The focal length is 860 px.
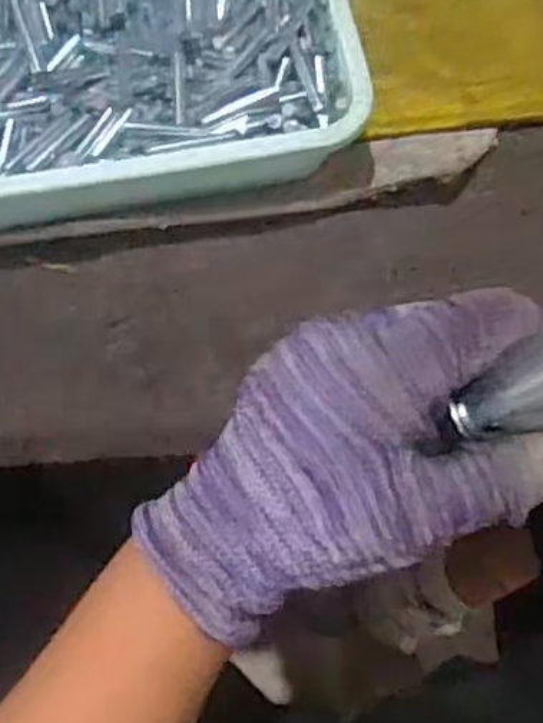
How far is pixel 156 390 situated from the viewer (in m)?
0.30

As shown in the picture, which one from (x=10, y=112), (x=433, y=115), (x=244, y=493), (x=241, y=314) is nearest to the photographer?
(x=244, y=493)

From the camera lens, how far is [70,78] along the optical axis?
291 mm

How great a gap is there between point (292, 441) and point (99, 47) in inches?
6.12

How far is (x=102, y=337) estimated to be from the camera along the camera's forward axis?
30.2 centimetres

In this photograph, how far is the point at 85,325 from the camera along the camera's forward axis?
30.4cm

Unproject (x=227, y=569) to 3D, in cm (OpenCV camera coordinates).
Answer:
(-1.3, 6.1, 25.2)

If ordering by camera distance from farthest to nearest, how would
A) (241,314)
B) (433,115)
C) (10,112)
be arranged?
(433,115), (241,314), (10,112)

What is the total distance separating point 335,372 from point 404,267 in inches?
3.48

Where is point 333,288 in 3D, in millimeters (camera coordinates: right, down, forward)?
(22, -27, 314)

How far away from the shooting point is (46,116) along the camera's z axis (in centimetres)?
28.4

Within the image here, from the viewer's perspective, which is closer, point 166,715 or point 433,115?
point 166,715

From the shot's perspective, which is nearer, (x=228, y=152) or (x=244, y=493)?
(x=244, y=493)

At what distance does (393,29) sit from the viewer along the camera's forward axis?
35.0 centimetres

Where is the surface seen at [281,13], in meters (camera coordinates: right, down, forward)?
(0.003, -0.122, 0.301)

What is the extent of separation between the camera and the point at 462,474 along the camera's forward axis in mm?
238

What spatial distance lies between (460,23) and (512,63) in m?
0.03

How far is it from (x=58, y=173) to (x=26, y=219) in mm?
35

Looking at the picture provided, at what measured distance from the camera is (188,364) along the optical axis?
305 millimetres

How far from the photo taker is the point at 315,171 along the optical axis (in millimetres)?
327

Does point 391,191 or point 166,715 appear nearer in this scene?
point 166,715

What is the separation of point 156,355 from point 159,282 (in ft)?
0.09

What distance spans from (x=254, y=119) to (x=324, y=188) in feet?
0.15
